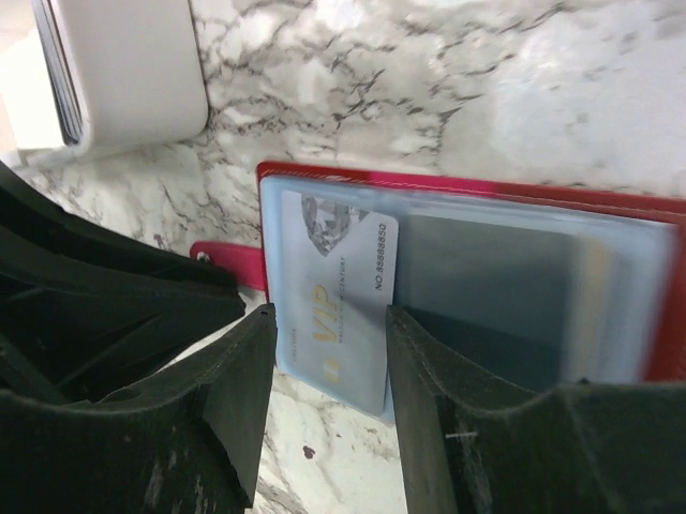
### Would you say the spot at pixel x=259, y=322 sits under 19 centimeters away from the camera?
Yes

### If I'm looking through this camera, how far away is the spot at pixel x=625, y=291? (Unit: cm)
Approximately 10.8 centimeters

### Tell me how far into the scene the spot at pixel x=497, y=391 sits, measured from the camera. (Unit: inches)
Approximately 2.9 inches

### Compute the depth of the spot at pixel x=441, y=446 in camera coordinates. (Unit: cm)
Approximately 6.4 centimeters

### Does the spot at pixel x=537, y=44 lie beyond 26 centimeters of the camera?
No

